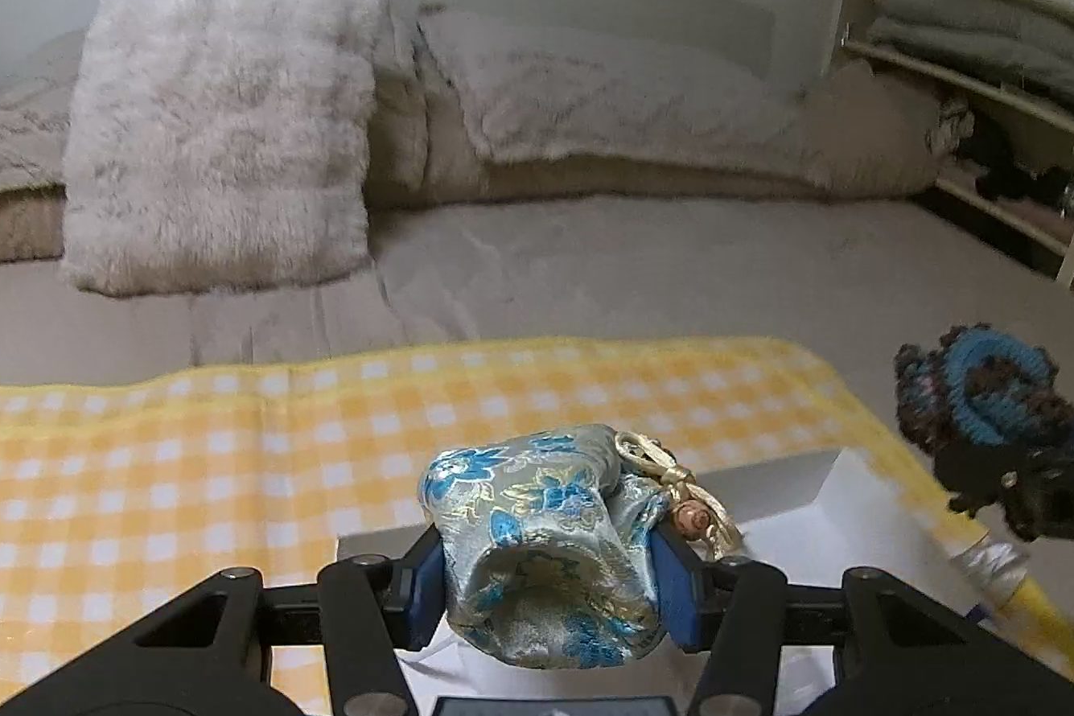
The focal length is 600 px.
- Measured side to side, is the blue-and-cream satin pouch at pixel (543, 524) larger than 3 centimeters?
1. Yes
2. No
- 1
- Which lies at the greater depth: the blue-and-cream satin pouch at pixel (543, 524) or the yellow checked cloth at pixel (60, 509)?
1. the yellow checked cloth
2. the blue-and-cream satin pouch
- 1
